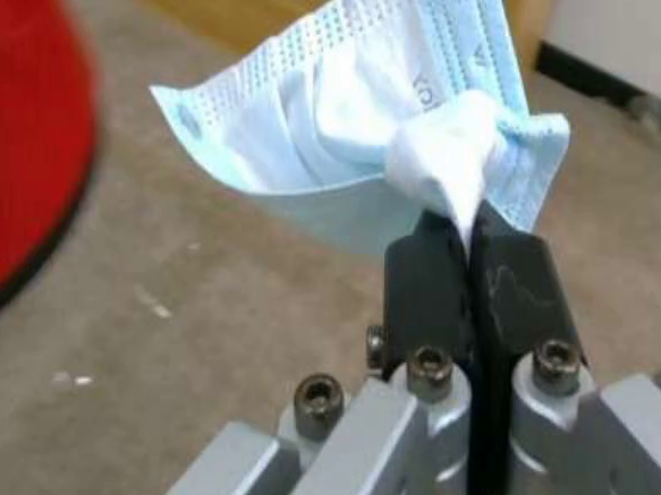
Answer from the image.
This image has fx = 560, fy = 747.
The image puts the surface at (83,406) at a depth of 404 mm.
The surface at (235,404) and the surface at (409,186) are 322 mm apart.
Along the camera's viewing axis, the surface at (128,491) is 372 mm out.
From the viewpoint of this photo, the surface at (252,231) is 549 mm away.
Judging by eye, the surface at (223,254) is 521 mm from the camera.
From the viewpoint of this photo, the surface at (196,249) is 519 mm away.
Measured from the camera, the closer of the surface at (409,186) and the surface at (235,404) is the surface at (409,186).
